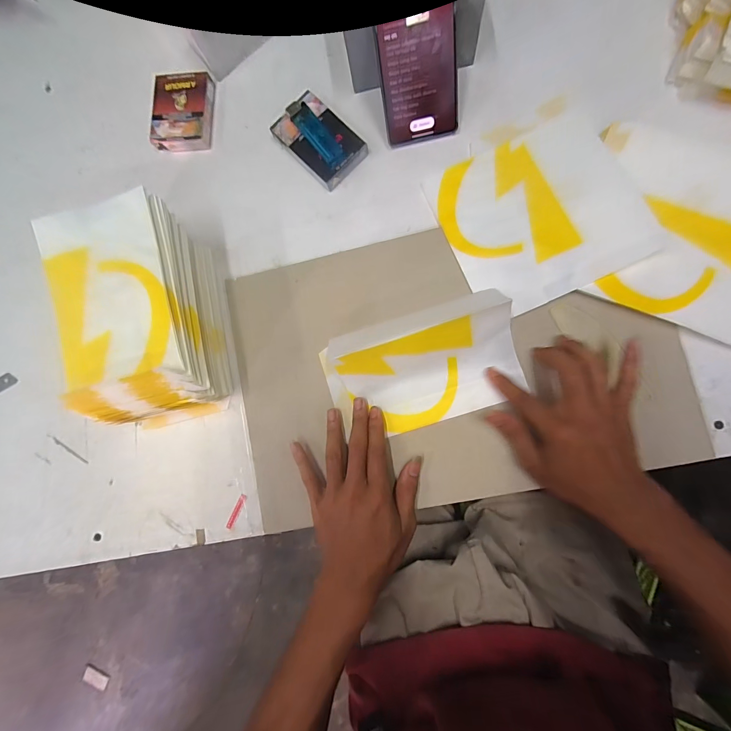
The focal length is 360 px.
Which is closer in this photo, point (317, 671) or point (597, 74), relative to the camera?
point (317, 671)

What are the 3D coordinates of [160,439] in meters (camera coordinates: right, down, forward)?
(-0.239, 0.086, 0.415)

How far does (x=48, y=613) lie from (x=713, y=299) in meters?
1.910

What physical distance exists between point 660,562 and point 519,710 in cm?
16.3

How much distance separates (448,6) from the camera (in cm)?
32.1

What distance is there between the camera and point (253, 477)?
39.7 cm

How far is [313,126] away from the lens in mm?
392

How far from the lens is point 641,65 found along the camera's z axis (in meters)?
0.376

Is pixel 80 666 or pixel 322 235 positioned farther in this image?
pixel 80 666

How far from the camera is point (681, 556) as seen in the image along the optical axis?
10.94 inches

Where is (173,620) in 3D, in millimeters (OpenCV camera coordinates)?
(-619, 820, 1147)

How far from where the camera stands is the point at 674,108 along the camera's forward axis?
36.4 centimetres

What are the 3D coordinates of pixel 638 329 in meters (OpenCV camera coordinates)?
(0.269, -0.035, 0.351)

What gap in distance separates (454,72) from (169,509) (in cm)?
55.9

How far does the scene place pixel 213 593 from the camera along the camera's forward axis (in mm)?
1137

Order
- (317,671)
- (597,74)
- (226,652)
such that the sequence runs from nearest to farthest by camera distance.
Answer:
(317,671)
(597,74)
(226,652)

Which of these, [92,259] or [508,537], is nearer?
[92,259]

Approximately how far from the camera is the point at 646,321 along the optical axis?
1.146ft

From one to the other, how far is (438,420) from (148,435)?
0.335m

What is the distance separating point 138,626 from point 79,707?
0.406 m

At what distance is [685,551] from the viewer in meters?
0.277

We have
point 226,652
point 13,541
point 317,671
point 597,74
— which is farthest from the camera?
point 226,652

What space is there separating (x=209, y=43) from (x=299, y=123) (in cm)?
14.3
